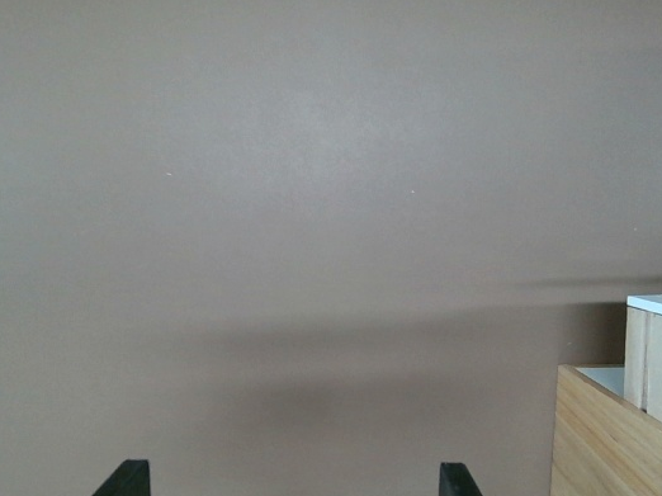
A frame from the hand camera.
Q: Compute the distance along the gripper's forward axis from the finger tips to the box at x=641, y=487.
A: About 249 mm
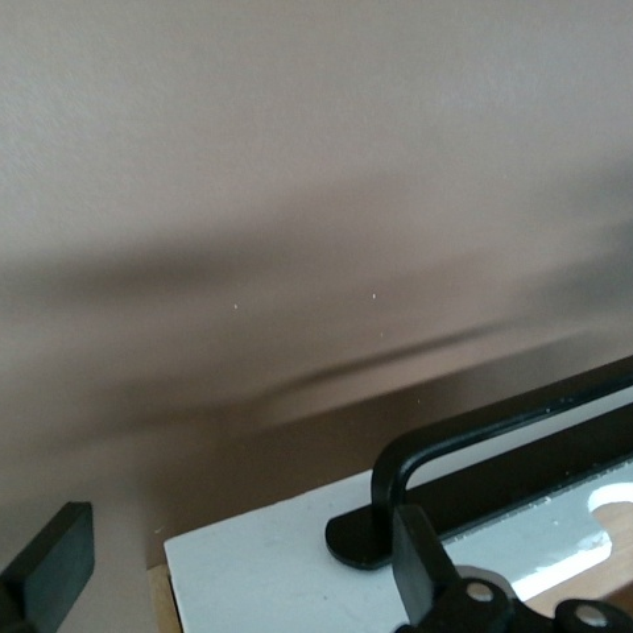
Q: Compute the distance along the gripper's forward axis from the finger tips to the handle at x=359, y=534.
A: About 31 mm
